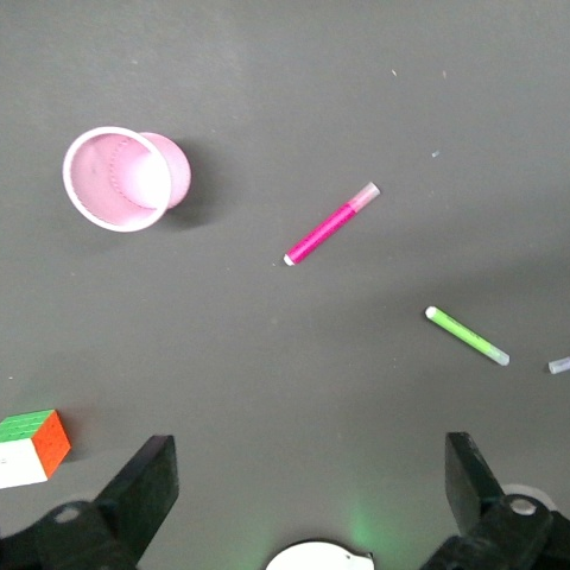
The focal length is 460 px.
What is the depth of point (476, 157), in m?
0.521
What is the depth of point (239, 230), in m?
0.521
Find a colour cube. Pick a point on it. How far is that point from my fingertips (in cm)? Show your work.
Where the fingertips would meet: pixel (313, 464), depth ~ 16.4 cm
Colour cube: pixel (25, 449), depth ~ 51.6 cm
Forward = object depth - fingertip depth = 51.6 - 16.4 = 35.2 cm
Right of the fingertips ~ -34.8 cm
Down from the fingertips ~ 11.8 cm
Distance = sqrt(forward**2 + right**2 + down**2) = sqrt(35.2**2 + (-34.8)**2 + 11.8**2) = 50.9 cm
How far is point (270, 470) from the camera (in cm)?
62.6
